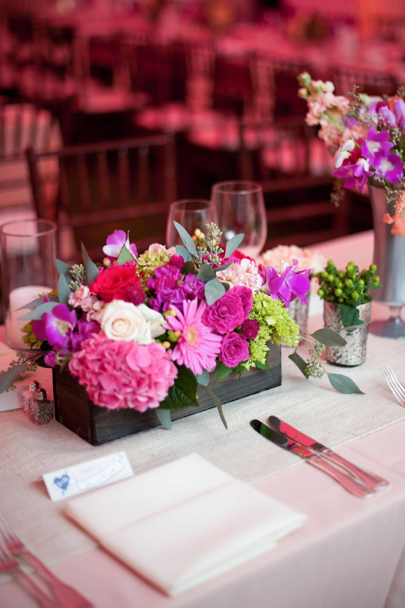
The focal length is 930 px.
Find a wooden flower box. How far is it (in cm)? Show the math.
Pixel: (135, 421)
Opposite edges: (56, 419), (279, 380)
Size in pixels = √((279 − 56)² + (419 − 380)²) = 226 px
Actual size ≈ 24.5 cm
Depth = focal length × actual size ÷ size in pixels = 930 × 24.5 ÷ 226 = 100.8 cm
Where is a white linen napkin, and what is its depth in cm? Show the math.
Pixel: (183, 523)
Opposite edges: (66, 512), (301, 524)
Size in pixels = √((301 − 66)² + (524 − 512)²) = 235 px
Actual size ≈ 21.3 cm
Depth = focal length × actual size ÷ size in pixels = 930 × 21.3 ÷ 235 = 84.3 cm
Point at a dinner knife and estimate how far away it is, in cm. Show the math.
Pixel: (314, 460)
Opposite edges: (251, 421), (373, 495)
Size in pixels = √((373 − 251)² + (495 − 421)²) = 143 px
Actual size ≈ 14.6 cm
Depth = focal length × actual size ÷ size in pixels = 930 × 14.6 ÷ 143 = 95.0 cm
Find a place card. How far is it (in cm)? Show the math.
Pixel: (87, 476)
Opposite edges: (46, 488), (129, 463)
Size in pixels = √((129 − 46)² + (488 − 463)²) = 87 px
Actual size ≈ 8.6 cm
Depth = focal length × actual size ÷ size in pixels = 930 × 8.6 ÷ 87 = 91.9 cm
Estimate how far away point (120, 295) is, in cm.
95.3
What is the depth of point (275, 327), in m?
1.041
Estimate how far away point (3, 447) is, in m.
0.994
